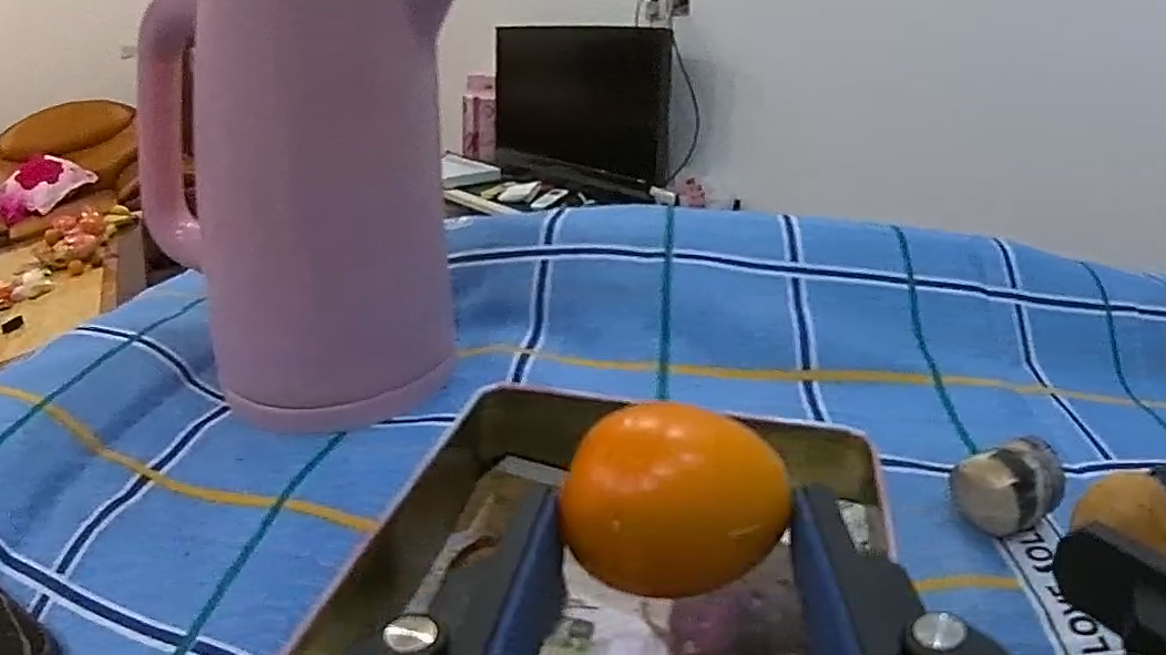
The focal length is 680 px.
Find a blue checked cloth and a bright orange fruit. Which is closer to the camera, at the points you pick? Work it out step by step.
Blue checked cloth: pixel (169, 533), depth ≈ 20.5 cm
Bright orange fruit: pixel (673, 498), depth ≈ 10.6 cm
Compare the depths: 10.6 < 20.5
Answer: bright orange fruit
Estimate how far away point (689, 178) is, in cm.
183.4
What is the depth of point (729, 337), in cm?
38.6
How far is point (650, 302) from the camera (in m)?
0.40
